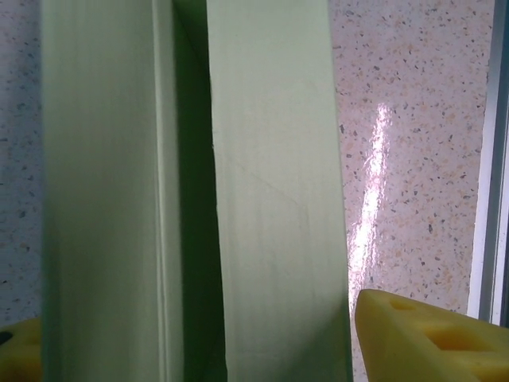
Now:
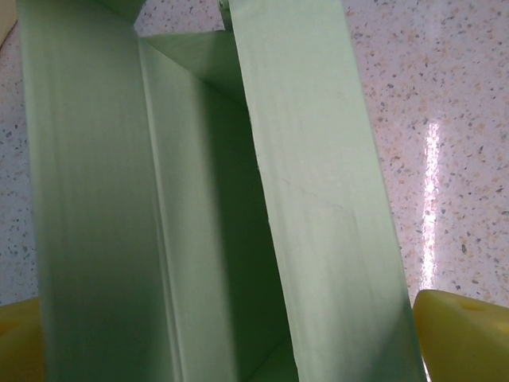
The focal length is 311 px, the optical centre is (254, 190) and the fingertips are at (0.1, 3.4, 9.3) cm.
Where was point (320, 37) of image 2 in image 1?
out of view
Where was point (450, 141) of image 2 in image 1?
[426, 127]
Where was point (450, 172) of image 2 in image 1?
[424, 156]
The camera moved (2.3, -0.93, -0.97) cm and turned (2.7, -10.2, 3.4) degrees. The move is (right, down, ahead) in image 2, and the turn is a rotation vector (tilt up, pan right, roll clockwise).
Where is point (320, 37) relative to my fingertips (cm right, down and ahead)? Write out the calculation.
Same point in image 1: out of view, so can't triangulate
Depth ≈ 9.1 cm
Right of the camera = (x - centre x) × depth / focal length = (320 - 254) × 9.1 / 311 = 1.9 cm
Down from the camera = (y - centre y) × depth / focal length = (37 - 190) × 9.1 / 311 = -4.5 cm
Offset = (right, down, depth) - fingertips = (1.9, -4.5, 9.1) - (0.1, 3.4, 9.3) = (1.8, -7.9, -0.2) cm
Is that point where the fingertips would close? no
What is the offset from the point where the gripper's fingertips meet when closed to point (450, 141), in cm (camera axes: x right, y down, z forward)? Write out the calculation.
Same point in image 1: (426, 127)
Lens distortion: small
Without the rotation = (426, 127) rotated by (-2.7, 10.2, -3.4) degrees = (500, 122)
Shift in x = 500 - 450 = 50 px
Pixels from centre = 500 - 254 = 246 px
Depth = (focal length × move right - pixels from centre × move ahead) / shift = (311 × 2.3 - 246 × (-0.97)) / 50 = (715.3 - (-238.62)) / 50 = 953.92 / 50 = 19.1 cm
Right of the camera ≈ 12.2 cm
Down from the camera ≈ -3.1 cm
Offset = (right, down, depth) - fingertips = (12.2, -3.1, 19.1) - (0.1, 3.4, 9.3) = (12.1, -6.5, 9.8) cm
Is that point where the fingertips would close? no
